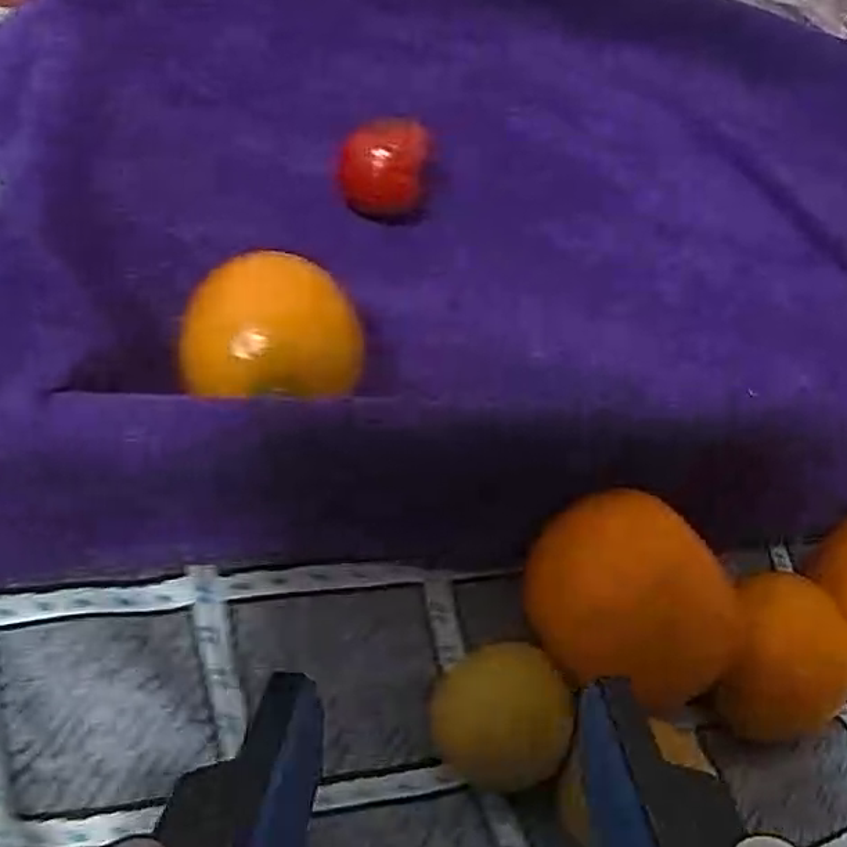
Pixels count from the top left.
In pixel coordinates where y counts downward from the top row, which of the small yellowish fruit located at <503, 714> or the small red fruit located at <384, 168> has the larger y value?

The small yellowish fruit.

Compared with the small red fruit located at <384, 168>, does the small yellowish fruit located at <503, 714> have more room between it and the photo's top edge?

Yes.

